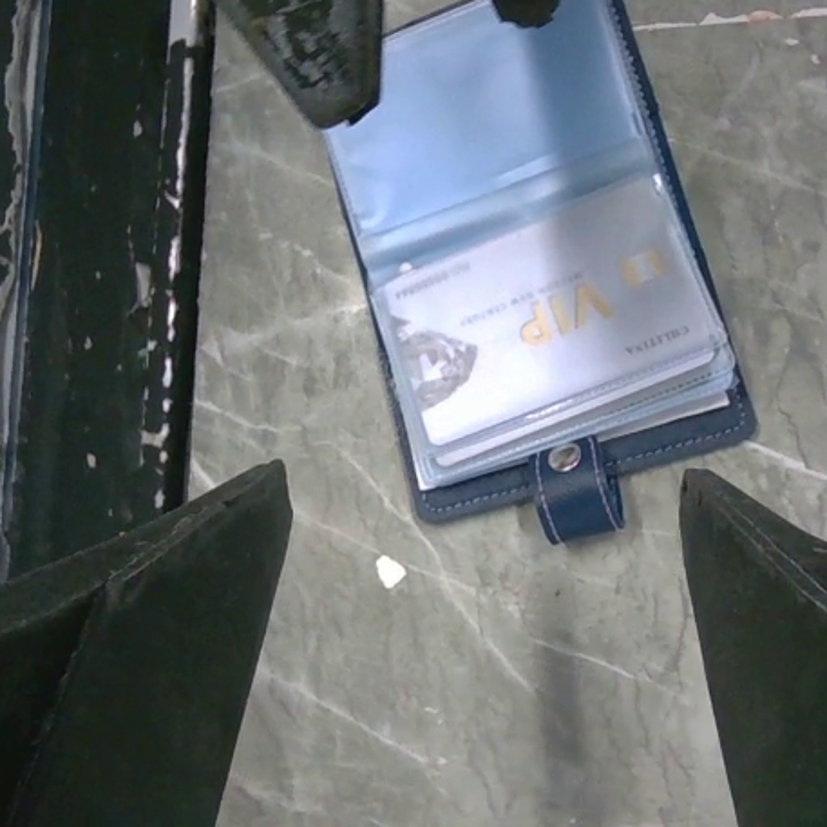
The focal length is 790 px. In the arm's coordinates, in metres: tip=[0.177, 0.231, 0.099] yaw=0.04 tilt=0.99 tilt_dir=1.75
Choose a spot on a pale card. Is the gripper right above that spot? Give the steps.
Pale card: pixel (552, 348)
Where the gripper would land: (545, 481)
Error right in the image ≈ 0.002 m
Error up in the image ≈ 0.038 m
Image right, in the arm's axes = (cos(yaw), sin(yaw)) = (cos(0.04), sin(0.04)) = (0.999, 0.040)
Image up, in the arm's axes = (-sin(yaw), cos(yaw)) = (-0.040, 0.999)
Move = error right · image right + error up · image up = 0.002 · (0.999, 0.040) + 0.038 · (-0.040, 0.999) = (0.000, 0.038) m
Target = tip + move = (0.177, 0.231) + (0.000, 0.038) = (0.177, 0.269) m
Distance to move = √(0.000² + 0.038²) = 0.038 m
Lined up (within 0.02 m)? 0.038 ≥ 0.02, so no
